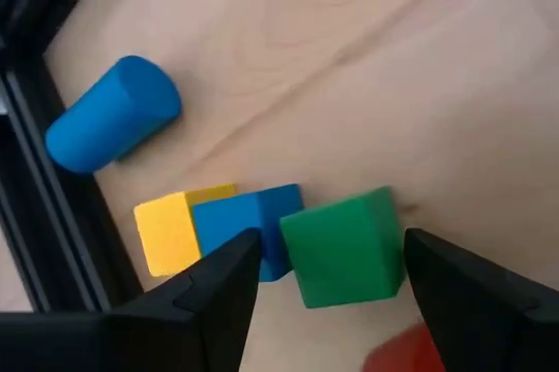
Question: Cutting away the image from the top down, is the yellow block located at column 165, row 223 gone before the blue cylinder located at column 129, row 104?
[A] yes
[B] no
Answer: B

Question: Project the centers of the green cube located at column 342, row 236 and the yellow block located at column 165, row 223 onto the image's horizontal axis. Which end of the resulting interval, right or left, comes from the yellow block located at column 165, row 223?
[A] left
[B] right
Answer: A

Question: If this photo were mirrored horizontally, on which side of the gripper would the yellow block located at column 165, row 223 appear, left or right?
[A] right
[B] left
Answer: A

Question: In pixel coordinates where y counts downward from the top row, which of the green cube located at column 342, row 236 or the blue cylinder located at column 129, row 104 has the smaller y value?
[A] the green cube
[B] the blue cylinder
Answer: B

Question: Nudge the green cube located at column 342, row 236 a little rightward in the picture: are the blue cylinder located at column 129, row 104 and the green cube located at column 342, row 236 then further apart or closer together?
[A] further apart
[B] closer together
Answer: A

